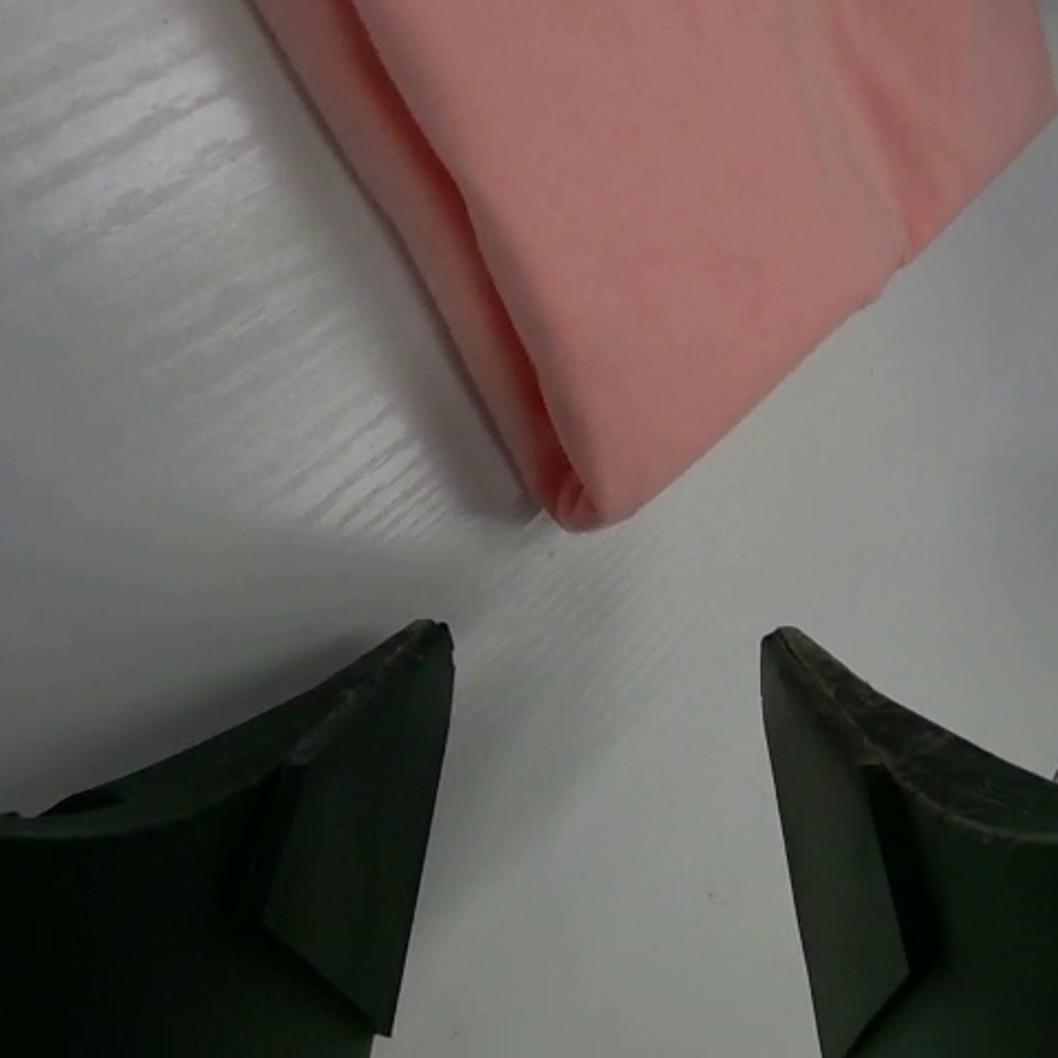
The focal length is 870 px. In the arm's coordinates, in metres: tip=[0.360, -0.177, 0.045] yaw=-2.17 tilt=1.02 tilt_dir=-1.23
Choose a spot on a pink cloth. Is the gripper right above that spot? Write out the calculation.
Pink cloth: at (646, 197)
Spot straight below the gripper: (497, 607)
Error right in the picture ≈ 0.021 m
Error up in the picture ≈ 0.079 m
Picture right, in the arm's axes = (cos(yaw), sin(yaw)) = (cos(-2.17), sin(-2.17)) = (-0.564, -0.826)
Picture up, in the arm's axes = (-sin(yaw), cos(yaw)) = (0.826, -0.564)
Move = error right * picture right + error up * picture up = 0.021 * (-0.564, -0.826) + 0.079 * (0.826, -0.564) = (0.053, -0.062) m
Goal = tip + move = (0.360, -0.177) + (0.053, -0.062) = (0.413, -0.239) m
Distance to move = sqrt(0.053^2 + (-0.062)^2) = 0.082 m
Lined up (within 0.02 m)? 0.082 >= 0.02, so no
